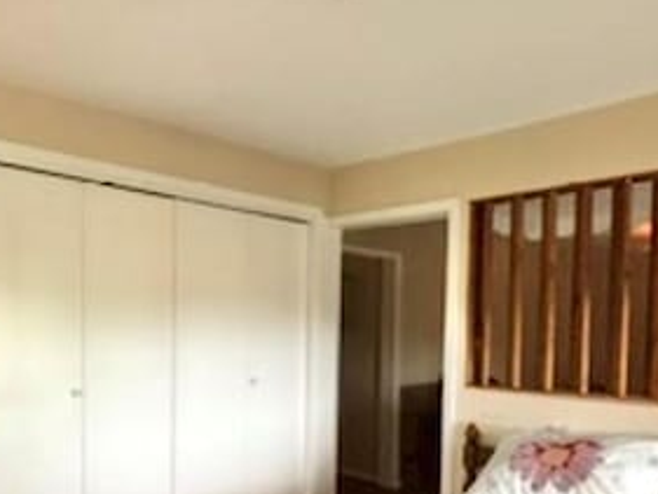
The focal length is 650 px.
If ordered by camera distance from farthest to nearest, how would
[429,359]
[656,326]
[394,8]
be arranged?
1. [429,359]
2. [656,326]
3. [394,8]

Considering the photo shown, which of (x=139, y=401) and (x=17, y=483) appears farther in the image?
(x=139, y=401)

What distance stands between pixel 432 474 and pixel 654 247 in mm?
3181

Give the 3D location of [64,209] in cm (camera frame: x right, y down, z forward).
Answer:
(-106, -13, 254)

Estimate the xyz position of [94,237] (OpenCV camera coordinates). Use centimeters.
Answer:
(-97, -2, 263)

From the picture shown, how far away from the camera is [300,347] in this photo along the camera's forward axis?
3.51 m

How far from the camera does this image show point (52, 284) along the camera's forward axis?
8.09 ft

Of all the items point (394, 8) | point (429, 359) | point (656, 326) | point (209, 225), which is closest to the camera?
point (394, 8)

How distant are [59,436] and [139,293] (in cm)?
69

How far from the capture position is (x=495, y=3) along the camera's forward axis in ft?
6.47

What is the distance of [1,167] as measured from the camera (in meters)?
2.38

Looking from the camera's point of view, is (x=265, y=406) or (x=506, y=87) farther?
(x=265, y=406)

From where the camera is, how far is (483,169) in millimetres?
3116

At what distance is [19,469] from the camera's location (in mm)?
2271

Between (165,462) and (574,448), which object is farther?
(165,462)

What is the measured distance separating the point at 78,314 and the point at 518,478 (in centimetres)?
180

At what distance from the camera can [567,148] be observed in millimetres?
2874

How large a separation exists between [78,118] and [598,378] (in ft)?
7.73

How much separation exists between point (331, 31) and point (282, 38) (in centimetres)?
16

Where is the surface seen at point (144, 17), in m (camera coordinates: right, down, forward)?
(-0.55, -0.64, 1.99)

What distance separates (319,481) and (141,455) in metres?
1.20

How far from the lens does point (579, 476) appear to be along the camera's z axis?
7.12 feet

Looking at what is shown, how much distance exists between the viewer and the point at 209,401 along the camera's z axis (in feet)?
9.88
